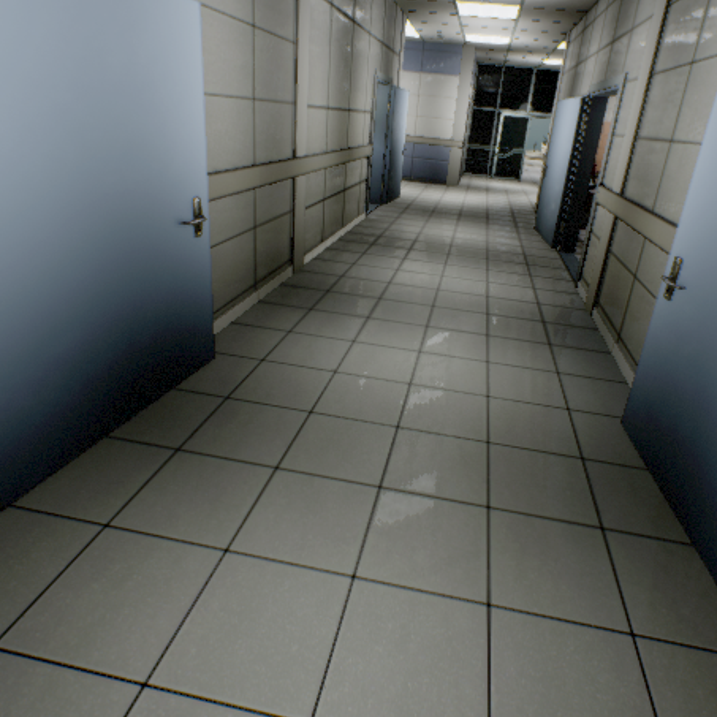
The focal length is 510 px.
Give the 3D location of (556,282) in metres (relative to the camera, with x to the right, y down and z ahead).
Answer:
(2.27, -0.88, 5.53)

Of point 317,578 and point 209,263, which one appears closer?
point 317,578

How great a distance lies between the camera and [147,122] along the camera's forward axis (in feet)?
7.73

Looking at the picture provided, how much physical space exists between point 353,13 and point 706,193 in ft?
16.9

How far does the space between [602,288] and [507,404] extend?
81.4 inches

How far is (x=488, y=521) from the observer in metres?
2.25

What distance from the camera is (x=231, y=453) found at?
2.60 meters

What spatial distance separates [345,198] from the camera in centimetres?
676

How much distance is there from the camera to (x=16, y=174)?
1854 millimetres

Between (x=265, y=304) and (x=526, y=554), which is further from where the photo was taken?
(x=265, y=304)

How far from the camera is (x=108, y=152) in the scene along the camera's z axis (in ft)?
7.20

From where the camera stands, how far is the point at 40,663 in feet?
5.56

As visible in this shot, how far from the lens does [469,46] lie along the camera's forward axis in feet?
36.4

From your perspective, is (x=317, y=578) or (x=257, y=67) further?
(x=257, y=67)

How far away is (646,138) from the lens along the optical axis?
3651mm

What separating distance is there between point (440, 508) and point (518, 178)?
15048mm

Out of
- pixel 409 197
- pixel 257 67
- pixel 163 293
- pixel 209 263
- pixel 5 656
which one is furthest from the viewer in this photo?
pixel 409 197

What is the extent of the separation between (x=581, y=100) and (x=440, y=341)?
14.5 ft

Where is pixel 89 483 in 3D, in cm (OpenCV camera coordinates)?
(-115, 52, 238)

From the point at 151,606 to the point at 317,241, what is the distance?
4.57m

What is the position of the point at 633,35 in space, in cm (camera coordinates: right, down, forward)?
(262, -307, 431)

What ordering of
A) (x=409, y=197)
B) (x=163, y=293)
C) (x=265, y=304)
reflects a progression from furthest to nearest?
1. (x=409, y=197)
2. (x=265, y=304)
3. (x=163, y=293)

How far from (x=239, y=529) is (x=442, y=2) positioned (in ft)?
26.8
